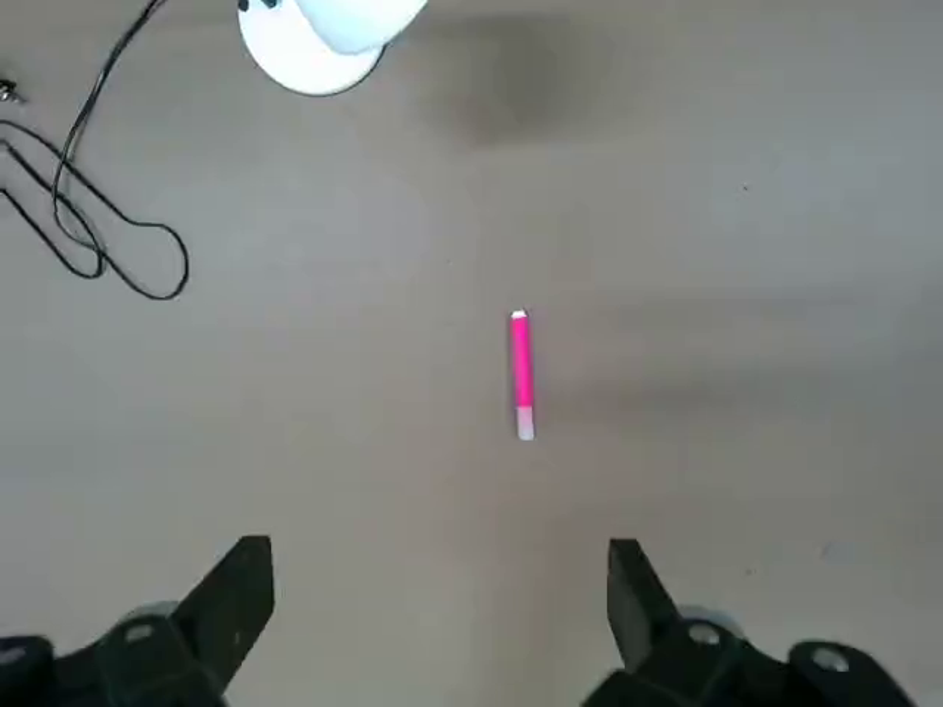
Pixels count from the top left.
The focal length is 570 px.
Checking alignment with the pink pen @ column 520, row 373: does the arm go left or right? Reply in plain English. Right, that's it.
From this vantage point, how far off is the pink pen @ column 520, row 373? Reply in plain English. It's about 0.584 m away.
